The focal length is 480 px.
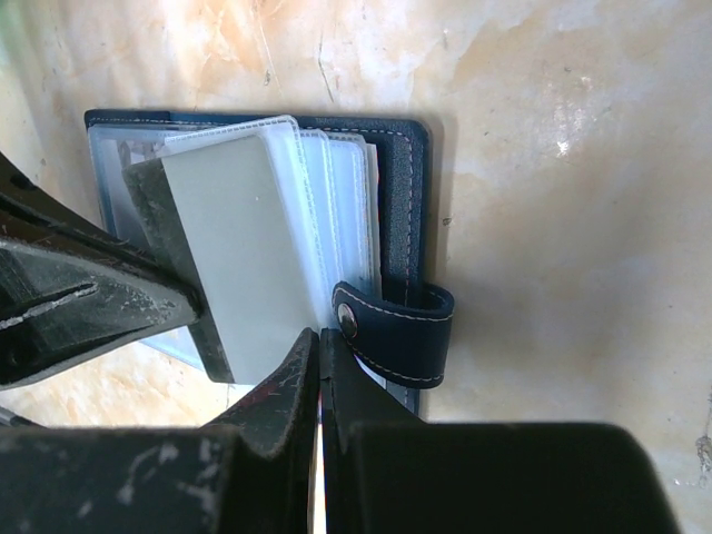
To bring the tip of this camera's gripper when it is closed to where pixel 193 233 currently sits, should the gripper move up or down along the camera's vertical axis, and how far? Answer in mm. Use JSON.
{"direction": "up", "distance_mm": 33}

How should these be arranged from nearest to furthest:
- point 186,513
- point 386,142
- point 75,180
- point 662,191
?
point 186,513 < point 662,191 < point 386,142 < point 75,180

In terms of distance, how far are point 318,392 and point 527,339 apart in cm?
5.7

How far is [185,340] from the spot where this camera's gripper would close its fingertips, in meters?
0.08

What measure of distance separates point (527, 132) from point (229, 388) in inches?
6.11

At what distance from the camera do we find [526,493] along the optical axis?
0.03 m

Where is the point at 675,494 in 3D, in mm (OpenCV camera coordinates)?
(73, 52, 112)

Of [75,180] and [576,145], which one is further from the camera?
[75,180]

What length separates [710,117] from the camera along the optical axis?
0.09m

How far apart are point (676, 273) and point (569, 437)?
0.08 meters

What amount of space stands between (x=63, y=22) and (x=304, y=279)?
15.5 centimetres

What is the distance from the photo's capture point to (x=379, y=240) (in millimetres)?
130

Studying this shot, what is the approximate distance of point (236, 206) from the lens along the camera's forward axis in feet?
0.48

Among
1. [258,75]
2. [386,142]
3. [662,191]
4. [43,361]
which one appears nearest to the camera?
[662,191]

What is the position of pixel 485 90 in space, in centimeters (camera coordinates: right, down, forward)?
(2.9, -3.9, 10.9)

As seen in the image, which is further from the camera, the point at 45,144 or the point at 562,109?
the point at 45,144

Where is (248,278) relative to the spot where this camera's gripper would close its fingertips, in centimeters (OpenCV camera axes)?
(-2.5, -1.8, 0.6)

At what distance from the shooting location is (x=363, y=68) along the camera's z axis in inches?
4.87

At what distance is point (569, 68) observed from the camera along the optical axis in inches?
3.87

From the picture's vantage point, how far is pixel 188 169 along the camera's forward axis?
0.482 feet

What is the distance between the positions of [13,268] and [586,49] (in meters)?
0.18

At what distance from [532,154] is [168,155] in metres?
0.11

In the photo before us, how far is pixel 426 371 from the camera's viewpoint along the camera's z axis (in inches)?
4.93

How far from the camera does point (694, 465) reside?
0.11 m

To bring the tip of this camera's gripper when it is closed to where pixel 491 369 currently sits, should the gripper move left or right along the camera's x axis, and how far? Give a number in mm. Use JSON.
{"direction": "right", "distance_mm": 46}

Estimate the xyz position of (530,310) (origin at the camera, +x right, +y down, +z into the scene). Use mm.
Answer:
(42, 11, 118)

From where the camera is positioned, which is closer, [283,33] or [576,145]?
[576,145]
